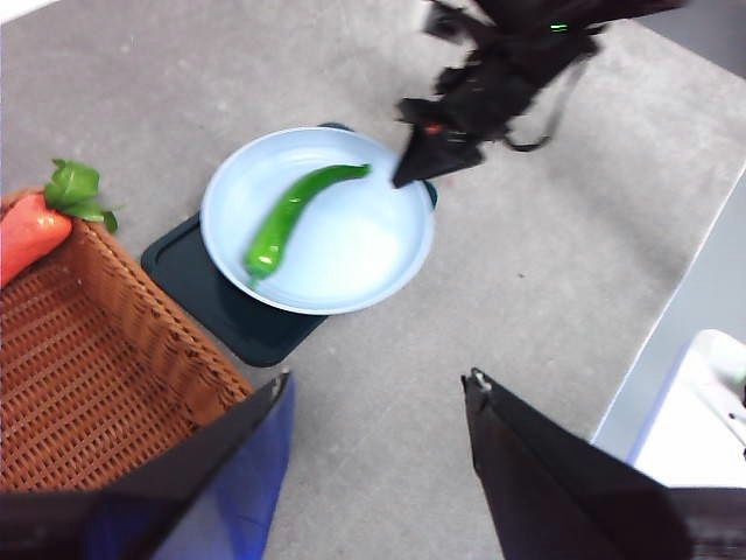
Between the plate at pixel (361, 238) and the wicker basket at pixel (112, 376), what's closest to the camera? Should be the wicker basket.
